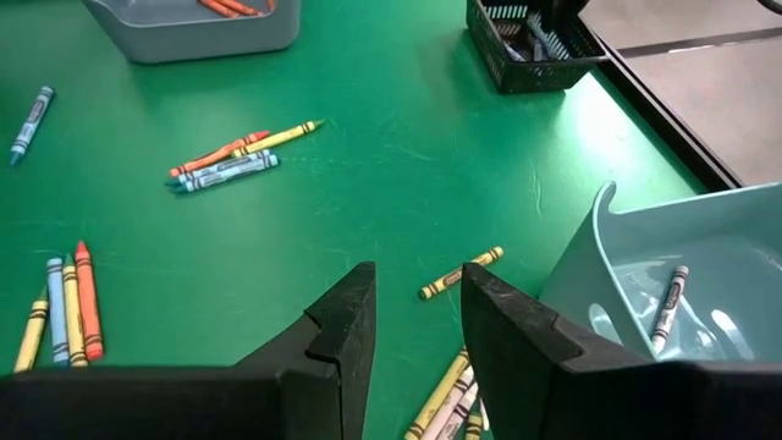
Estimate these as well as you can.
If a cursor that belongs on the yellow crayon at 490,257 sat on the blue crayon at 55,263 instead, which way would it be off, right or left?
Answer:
Left
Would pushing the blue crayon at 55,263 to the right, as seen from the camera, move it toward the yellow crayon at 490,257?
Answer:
Yes
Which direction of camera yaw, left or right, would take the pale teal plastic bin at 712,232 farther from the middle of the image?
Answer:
Left
